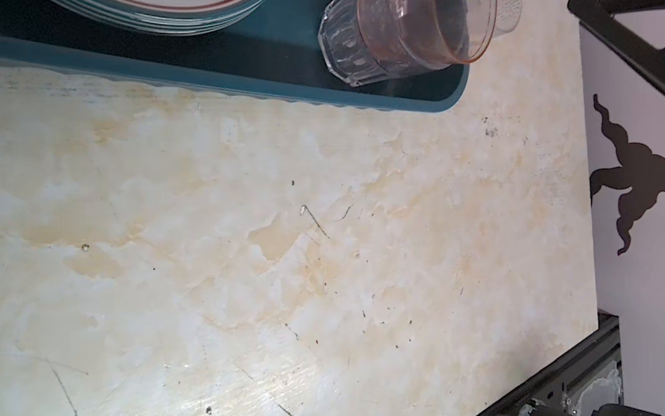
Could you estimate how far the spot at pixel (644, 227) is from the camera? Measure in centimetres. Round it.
Approx. 64 centimetres

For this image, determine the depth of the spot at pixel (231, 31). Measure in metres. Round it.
Approx. 0.29 metres

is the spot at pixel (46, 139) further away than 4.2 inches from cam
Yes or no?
Yes

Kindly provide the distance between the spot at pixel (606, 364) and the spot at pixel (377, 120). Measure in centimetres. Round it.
Approx. 58 centimetres

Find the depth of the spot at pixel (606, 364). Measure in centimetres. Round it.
Approx. 64 centimetres

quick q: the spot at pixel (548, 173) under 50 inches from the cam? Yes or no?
Yes

